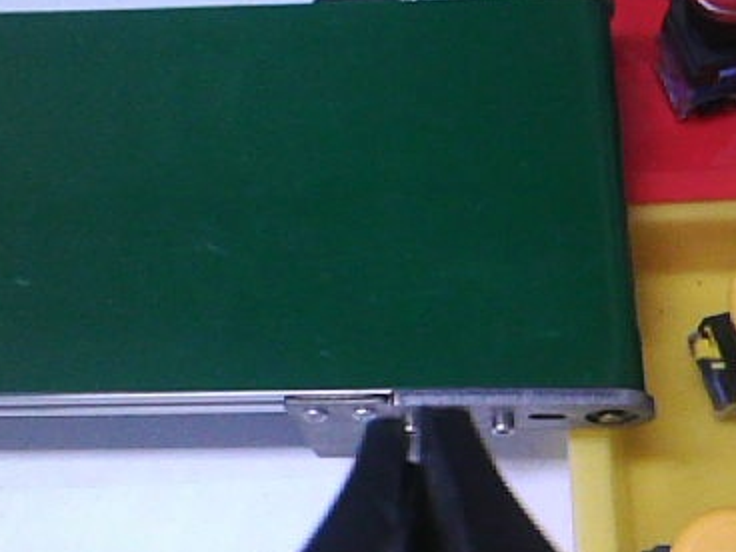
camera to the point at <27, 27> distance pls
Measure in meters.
About 0.372 m from the camera.
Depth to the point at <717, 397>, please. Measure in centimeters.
Somewhere near 34.0 cm.
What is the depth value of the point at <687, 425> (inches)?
Around 14.1 in.
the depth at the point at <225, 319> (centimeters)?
Estimated at 32.0 cm.
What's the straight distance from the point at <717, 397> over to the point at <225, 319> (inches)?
About 6.7 in apart.
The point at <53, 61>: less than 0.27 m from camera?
no
